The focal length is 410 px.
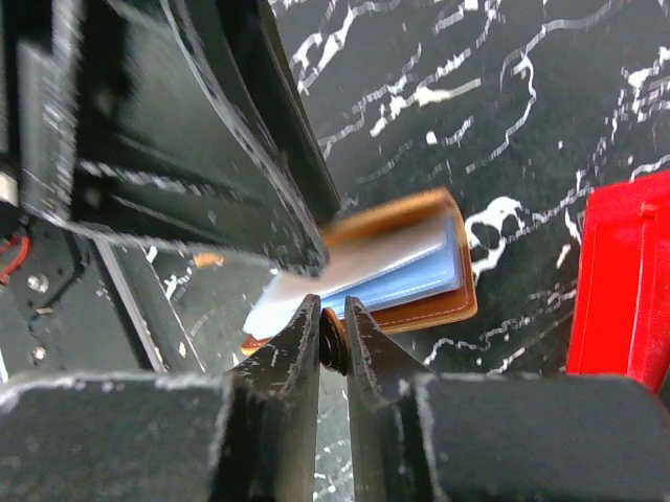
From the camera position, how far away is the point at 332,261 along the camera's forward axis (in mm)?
170

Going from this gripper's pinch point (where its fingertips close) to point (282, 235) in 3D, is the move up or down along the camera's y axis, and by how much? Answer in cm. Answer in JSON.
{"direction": "up", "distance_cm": 2.5}

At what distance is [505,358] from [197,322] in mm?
186

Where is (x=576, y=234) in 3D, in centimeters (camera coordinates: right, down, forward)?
(10.9, -1.0, 18.8)

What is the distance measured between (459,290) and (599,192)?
0.07 m

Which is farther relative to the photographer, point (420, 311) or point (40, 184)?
point (420, 311)

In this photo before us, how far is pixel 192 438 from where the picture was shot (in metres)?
0.04

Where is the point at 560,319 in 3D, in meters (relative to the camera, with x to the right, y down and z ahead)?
(0.100, 0.029, 0.184)

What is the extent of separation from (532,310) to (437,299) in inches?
2.55

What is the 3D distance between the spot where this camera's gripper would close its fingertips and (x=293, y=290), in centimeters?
3.2

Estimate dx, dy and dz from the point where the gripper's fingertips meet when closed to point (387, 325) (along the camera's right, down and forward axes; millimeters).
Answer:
(21, 8, 9)

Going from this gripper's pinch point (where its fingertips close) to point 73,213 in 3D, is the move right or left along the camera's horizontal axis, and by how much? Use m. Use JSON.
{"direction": "left", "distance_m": 0.071}

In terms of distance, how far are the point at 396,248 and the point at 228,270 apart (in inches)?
5.72

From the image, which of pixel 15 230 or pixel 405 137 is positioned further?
pixel 15 230

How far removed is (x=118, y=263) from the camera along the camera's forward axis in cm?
30.8

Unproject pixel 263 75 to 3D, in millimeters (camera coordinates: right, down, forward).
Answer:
(-25, -60, 135)

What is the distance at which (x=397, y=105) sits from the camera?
0.24m

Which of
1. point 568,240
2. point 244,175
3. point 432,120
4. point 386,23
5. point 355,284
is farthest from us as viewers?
point 386,23

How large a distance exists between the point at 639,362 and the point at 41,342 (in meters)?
0.38

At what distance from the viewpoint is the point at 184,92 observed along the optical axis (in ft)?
0.33

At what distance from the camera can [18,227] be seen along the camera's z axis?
0.34 m

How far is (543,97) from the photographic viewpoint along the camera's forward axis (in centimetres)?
20.5

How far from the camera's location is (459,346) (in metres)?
0.20

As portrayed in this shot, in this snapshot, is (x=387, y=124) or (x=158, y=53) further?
(x=387, y=124)

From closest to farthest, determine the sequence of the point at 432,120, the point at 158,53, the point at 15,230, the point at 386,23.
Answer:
the point at 158,53 → the point at 432,120 → the point at 386,23 → the point at 15,230

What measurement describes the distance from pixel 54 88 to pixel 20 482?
0.09 meters

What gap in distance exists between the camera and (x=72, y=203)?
109 millimetres
